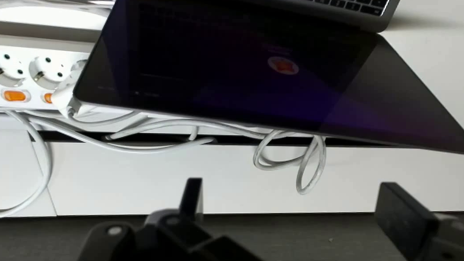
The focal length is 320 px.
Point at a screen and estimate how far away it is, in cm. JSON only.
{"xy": [229, 73], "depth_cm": 25.3}
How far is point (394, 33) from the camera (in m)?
0.409
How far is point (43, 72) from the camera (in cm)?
36.5
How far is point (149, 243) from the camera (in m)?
0.110
